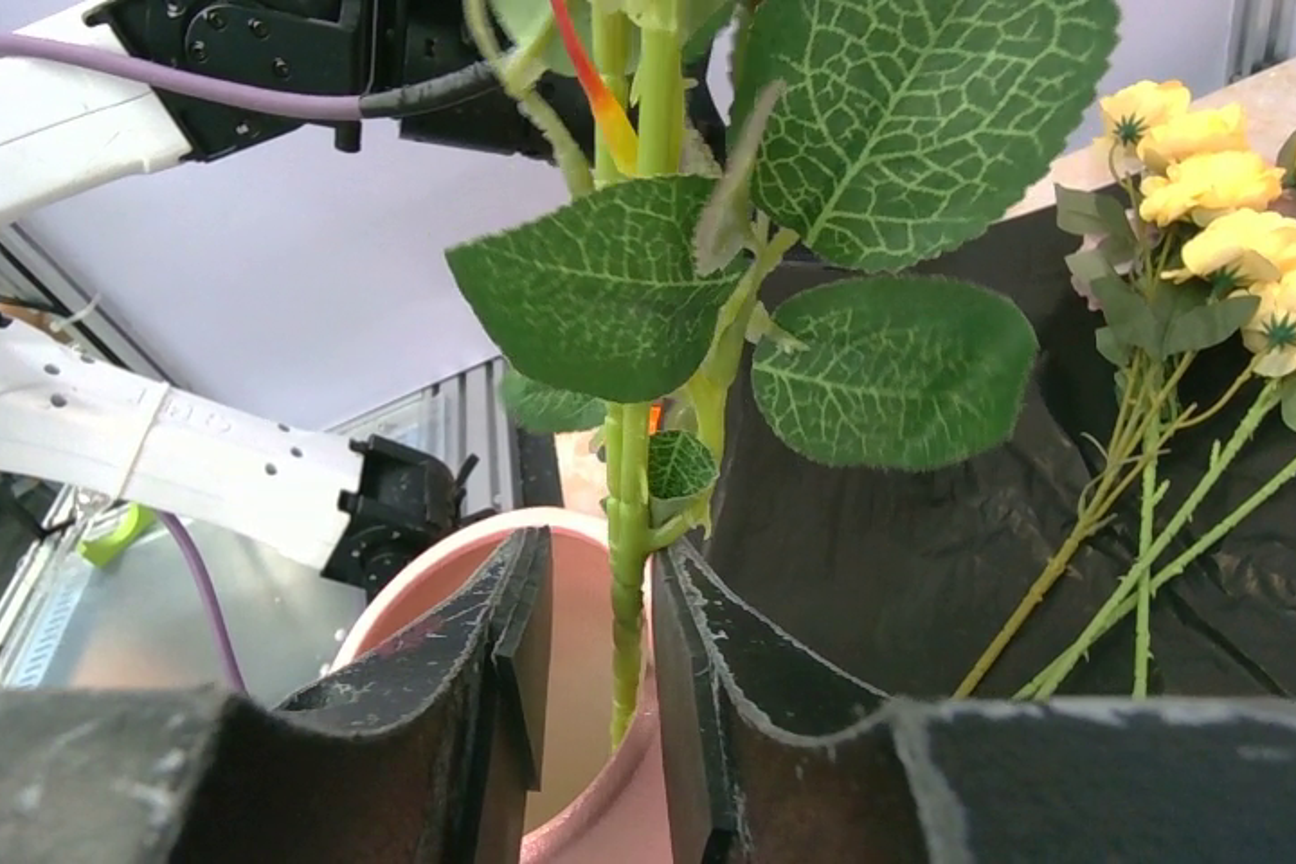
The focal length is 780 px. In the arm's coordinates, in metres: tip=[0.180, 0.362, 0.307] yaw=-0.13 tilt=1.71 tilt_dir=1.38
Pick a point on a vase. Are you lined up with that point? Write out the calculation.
Vase: pixel (598, 819)
Spot straight below the gripper: below the image
Error right in the image: about -0.009 m
Error up in the image: about -0.039 m (as if seen from straight overhead; perspective puts the point's pixel above the landing spot)
Image right, in the arm's axes = (cos(yaw), sin(yaw)) = (cos(-0.13), sin(-0.13)) = (0.992, -0.130)
Image up, in the arm's axes = (-sin(yaw), cos(yaw)) = (0.130, 0.992)
Move = error right * image right + error up * image up = -0.009 * (0.992, -0.130) + (-0.039) * (0.130, 0.992) = (-0.014, -0.038) m
New position = tip + move = (0.180, 0.362) + (-0.014, -0.038) = (0.166, 0.324) m
Length of the move = sqrt((-0.014)^2 + (-0.038)^2) = 0.040 m
Lined up (within 0.02 m)? 0.040 >= 0.02, so no
